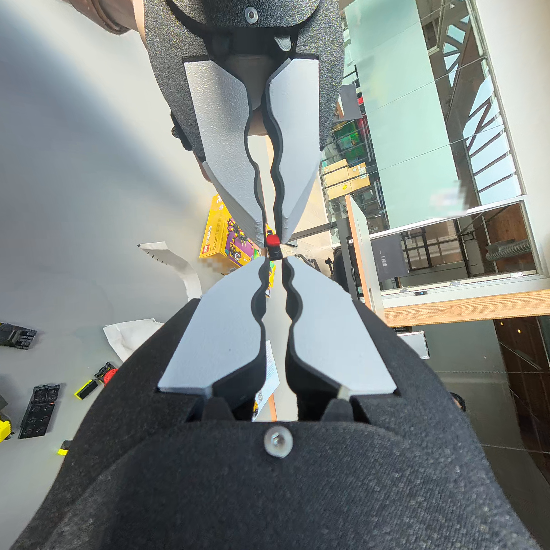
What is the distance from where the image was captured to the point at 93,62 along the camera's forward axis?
302mm

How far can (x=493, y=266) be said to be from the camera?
416.5cm

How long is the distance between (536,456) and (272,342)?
434.2 cm

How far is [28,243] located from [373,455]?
0.305 meters

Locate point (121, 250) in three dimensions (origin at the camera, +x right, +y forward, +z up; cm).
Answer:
(-18.5, 28.8, 2.9)

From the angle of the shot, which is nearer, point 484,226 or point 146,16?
point 146,16

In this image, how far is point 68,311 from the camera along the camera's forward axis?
233 mm

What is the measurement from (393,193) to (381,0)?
9.927 ft

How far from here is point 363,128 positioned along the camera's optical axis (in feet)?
12.672

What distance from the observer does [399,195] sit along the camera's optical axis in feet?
11.636

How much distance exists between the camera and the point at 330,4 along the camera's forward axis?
113 mm

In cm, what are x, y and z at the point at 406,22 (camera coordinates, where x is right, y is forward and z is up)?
(195.6, 353.0, 373.3)

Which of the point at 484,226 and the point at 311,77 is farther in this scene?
the point at 484,226

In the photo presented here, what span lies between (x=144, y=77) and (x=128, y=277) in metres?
0.314

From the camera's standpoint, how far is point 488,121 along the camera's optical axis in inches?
120.26

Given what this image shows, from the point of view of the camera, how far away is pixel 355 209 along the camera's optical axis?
71.55 inches

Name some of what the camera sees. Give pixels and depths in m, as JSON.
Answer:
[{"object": "yellow set box", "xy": [227, 236], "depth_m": 0.393}]

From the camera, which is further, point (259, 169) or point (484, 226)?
point (484, 226)
